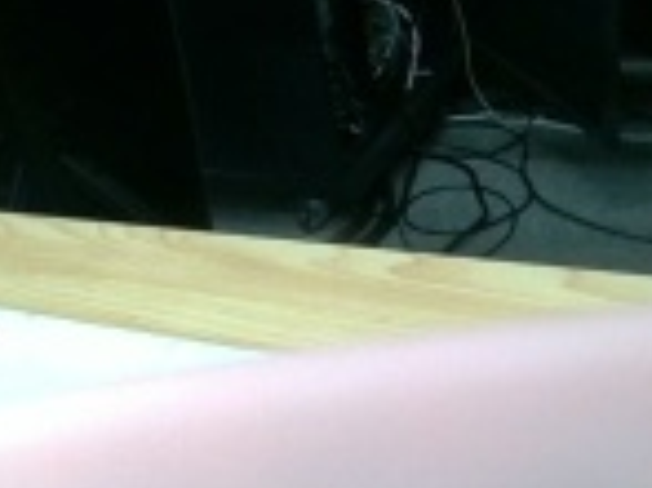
The picture puts point 303,73 at a depth of 1.43 metres.
Checking point 299,246 against point 498,130, the farther from the camera turns out to be point 498,130.
The camera sees point 64,126 at a depth of 1.42 metres.
As far as I can tell, point 148,108 is 1.41 metres from the camera.
Measured from the camera, point 556,228 is 1.56 metres away.
distance from point 64,126 to point 556,228 is roughly 0.78 metres
The distance between the lens and point 166,42 is 1.33 metres.
